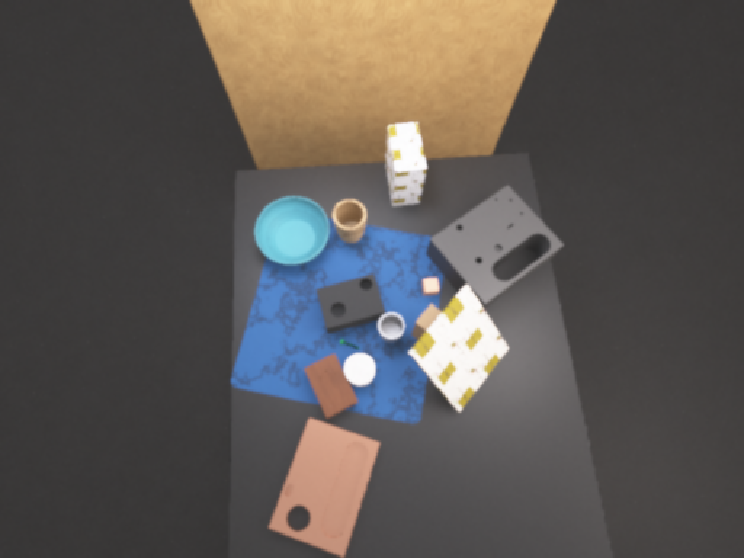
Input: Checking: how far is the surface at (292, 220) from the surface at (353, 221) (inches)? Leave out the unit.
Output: 5.1
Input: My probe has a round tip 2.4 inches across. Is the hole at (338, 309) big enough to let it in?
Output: no
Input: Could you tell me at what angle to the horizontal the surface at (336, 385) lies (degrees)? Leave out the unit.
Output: 6
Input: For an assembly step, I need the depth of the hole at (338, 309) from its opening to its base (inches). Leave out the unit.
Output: 0.8
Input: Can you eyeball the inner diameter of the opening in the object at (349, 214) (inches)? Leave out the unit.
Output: 2.2
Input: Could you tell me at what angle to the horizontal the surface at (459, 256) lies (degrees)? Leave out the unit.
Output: 0
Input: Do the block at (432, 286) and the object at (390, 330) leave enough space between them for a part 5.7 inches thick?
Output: no
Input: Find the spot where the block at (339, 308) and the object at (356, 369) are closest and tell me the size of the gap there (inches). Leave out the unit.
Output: 2.3
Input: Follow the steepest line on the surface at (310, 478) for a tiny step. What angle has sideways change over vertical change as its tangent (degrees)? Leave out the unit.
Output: 90
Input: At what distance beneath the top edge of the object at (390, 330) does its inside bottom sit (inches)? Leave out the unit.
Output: 1.8
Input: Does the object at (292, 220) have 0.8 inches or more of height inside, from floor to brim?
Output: yes
